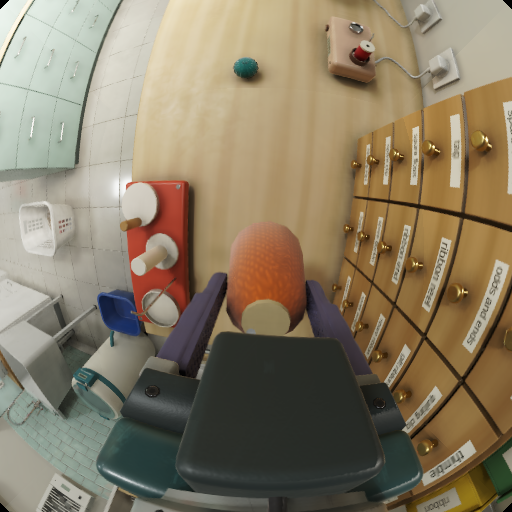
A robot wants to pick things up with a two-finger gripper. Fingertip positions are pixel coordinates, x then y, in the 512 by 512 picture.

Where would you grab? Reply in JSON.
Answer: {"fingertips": [[229, 74], [263, 69]]}

